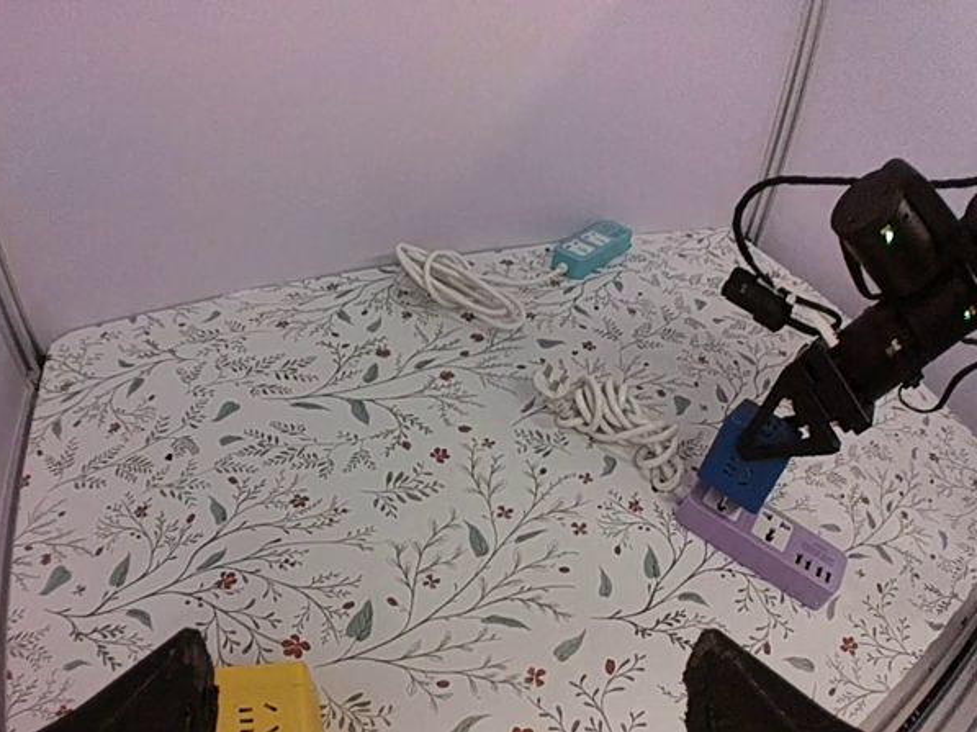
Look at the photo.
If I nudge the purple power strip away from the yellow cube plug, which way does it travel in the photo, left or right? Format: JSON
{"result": "right"}
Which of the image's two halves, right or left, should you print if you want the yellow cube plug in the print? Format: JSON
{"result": "left"}
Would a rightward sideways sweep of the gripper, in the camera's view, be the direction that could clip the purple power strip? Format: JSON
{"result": "yes"}
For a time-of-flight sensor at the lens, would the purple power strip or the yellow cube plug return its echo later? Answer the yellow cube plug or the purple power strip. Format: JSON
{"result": "the purple power strip"}
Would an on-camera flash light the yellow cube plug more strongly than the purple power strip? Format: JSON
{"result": "yes"}
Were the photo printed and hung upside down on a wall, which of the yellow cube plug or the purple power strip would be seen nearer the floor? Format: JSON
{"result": "the purple power strip"}
